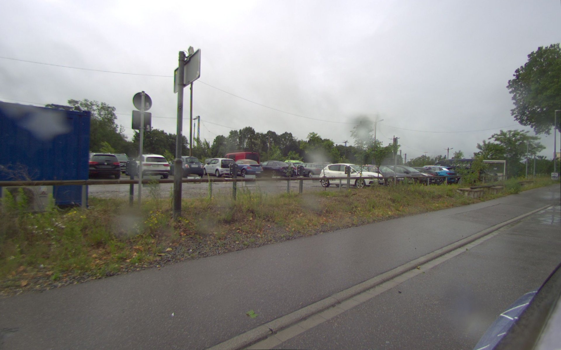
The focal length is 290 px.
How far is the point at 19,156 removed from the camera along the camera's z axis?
627 centimetres

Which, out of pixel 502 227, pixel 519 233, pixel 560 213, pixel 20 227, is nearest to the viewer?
pixel 20 227

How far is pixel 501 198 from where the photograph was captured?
14708mm

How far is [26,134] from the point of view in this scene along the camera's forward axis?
632 centimetres

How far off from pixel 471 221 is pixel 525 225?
134cm

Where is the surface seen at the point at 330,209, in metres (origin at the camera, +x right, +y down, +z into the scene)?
(1.51, 1.01, 8.08)

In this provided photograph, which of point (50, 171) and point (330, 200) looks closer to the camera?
point (50, 171)

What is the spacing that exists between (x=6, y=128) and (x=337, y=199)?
8319 mm

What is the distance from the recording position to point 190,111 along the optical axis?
82.1 ft

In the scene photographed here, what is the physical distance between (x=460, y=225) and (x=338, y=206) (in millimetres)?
3142

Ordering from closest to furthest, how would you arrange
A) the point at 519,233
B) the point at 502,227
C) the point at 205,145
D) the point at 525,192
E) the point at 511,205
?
1. the point at 519,233
2. the point at 502,227
3. the point at 511,205
4. the point at 525,192
5. the point at 205,145

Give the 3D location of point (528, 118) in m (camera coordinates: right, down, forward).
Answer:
(53.01, -10.70, 61.09)

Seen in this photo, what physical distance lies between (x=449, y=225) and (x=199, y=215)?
20.8 ft

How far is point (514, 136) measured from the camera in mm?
37061

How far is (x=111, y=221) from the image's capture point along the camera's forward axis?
520 centimetres

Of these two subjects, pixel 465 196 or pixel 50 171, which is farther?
pixel 465 196

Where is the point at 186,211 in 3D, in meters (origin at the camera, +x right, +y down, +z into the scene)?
(-1.91, 0.80, 6.15)

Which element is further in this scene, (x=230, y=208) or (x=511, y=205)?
(x=511, y=205)

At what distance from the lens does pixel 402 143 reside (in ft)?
42.1

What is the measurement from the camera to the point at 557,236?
672cm

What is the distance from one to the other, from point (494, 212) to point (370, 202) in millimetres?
4864

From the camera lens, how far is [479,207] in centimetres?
1107

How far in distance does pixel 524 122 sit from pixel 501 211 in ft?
207
